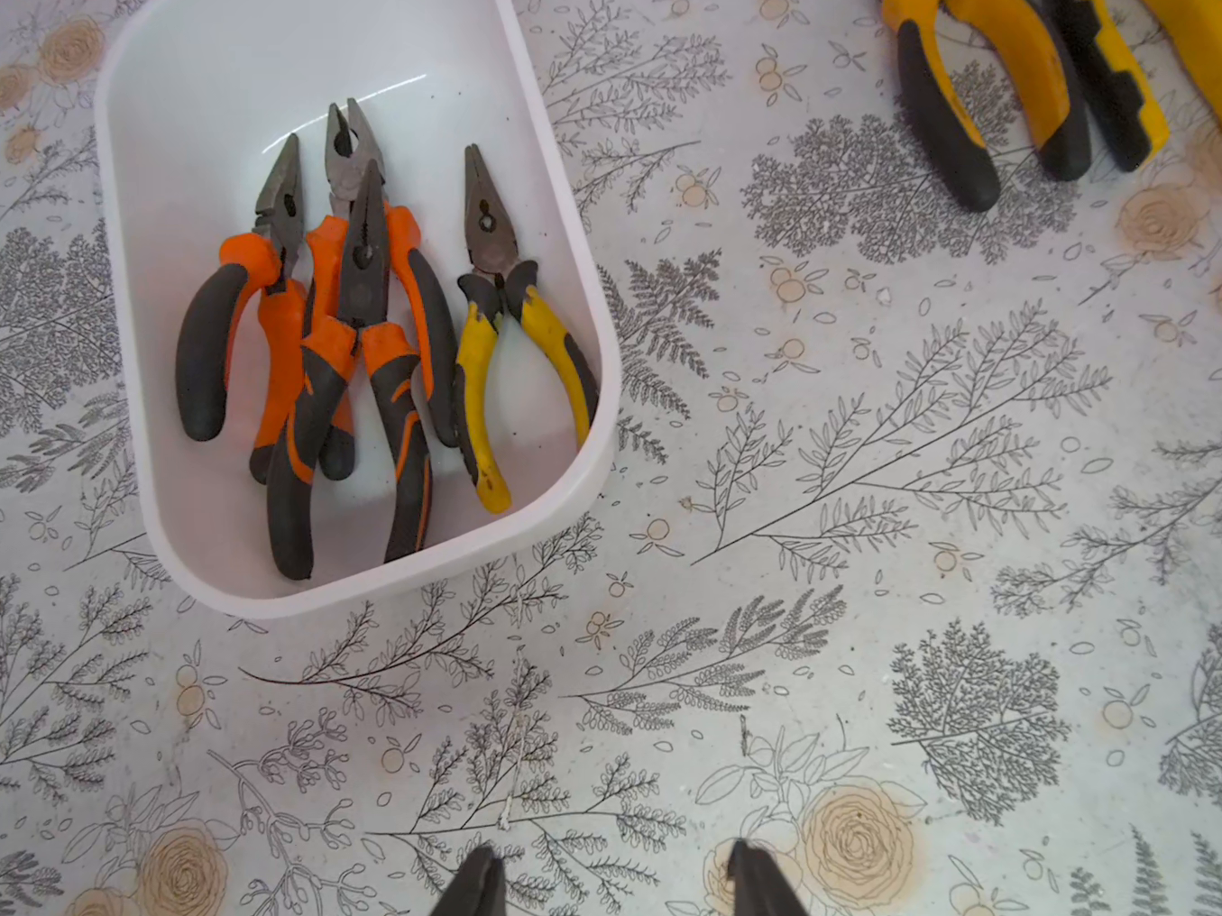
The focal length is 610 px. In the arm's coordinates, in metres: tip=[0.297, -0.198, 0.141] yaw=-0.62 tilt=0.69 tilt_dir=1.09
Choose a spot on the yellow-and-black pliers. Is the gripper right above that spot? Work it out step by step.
Yellow-and-black pliers: at (995, 15)
Spot straight below the gripper: (677, 756)
Offset right in the picture ≈ 0.130 m
Offset up in the picture ≈ 0.261 m
Picture right, in the arm's axes = (cos(yaw), sin(yaw)) = (cos(-0.62), sin(-0.62)) = (0.814, -0.581)
Picture up, in the arm's axes = (-sin(yaw), cos(yaw)) = (0.581, 0.814)
Move = offset right * picture right + offset up * picture up = 0.130 * (0.814, -0.581) + 0.261 * (0.581, 0.814) = (0.257, 0.137) m
Goal = tip + move = (0.297, -0.198) + (0.257, 0.137) = (0.554, -0.061) m
Distance to move = sqrt(0.257^2 + 0.137^2) = 0.291 m
Lined up (within 0.02 m)? 0.291 >= 0.02, so no
